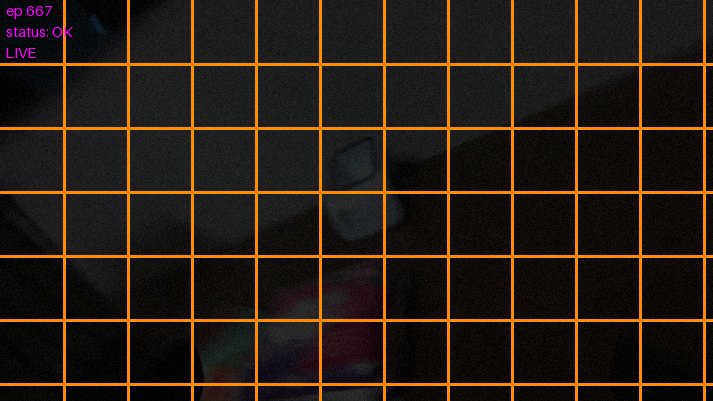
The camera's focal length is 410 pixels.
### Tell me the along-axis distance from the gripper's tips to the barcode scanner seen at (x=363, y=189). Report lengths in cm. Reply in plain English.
Around 39 cm to go.

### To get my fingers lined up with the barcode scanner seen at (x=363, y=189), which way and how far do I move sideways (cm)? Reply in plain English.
Just about 5 cm left.

